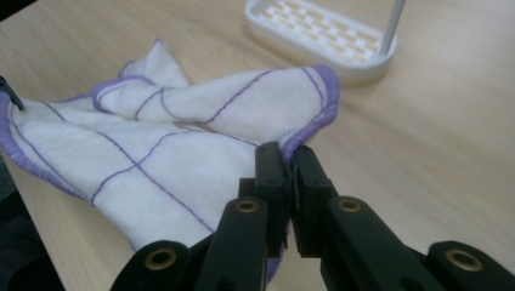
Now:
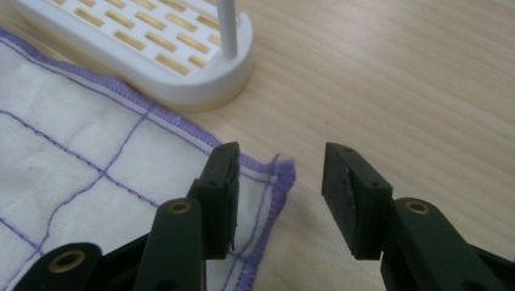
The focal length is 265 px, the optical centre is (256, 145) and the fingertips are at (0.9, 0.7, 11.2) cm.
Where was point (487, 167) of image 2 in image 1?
out of view
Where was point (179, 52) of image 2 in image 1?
[347, 52]
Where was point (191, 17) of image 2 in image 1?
[353, 33]
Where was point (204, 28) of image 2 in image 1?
[361, 39]
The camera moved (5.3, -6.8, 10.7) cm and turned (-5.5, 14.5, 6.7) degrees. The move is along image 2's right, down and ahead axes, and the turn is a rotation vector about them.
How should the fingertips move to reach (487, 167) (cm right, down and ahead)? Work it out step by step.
In image 1: out of view, so can't triangulate
Estimated depth ≈ 14.0 cm
Right of the camera = (x - centre x) × depth / focal length = (487 - 256) × 14.0 / 265 = 12.2 cm
Down from the camera = (y - centre y) × depth / focal length = (167 - 145) × 14.0 / 265 = 1.2 cm
Offset = (right, down, depth) - fingertips = (12.2, 1.2, 14.0) - (0.9, 0.7, 11.2) = (11.3, 0.5, 2.8) cm
If I closed now, would that point be between the fingertips? no
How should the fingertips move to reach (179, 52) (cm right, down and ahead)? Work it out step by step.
In image 1: (347, 52)
Lens distortion: small
Corrected for the turn = (347, 52) rotated by (5.5, -14.5, -6.7) degrees = (266, 21)
Disparity in x = 266 - 179 = 87 px
Pixels from centre = 266 - 256 = 10 px
Depth = (focal length × move right - pixels from centre × move ahead) / disparity = (265 × 5.3 - 10 × 10.7) / 87 = (1404.5 - 107) / 87 = 1297.5 / 87 = 14.9 cm
Right of the camera = (x - centre x) × depth / focal length = (179 - 256) × 14.9 / 265 = -4.3 cm
Down from the camera = (y - centre y) × depth / focal length = (52 - 145) × 14.9 / 265 = -5.2 cm
Offset = (right, down, depth) - fingertips = (-4.3, -5.2, 14.9) - (0.9, 0.7, 11.2) = (-5.2, -5.9, 3.7) cm
If I closed now, would that point be between the fingertips? no
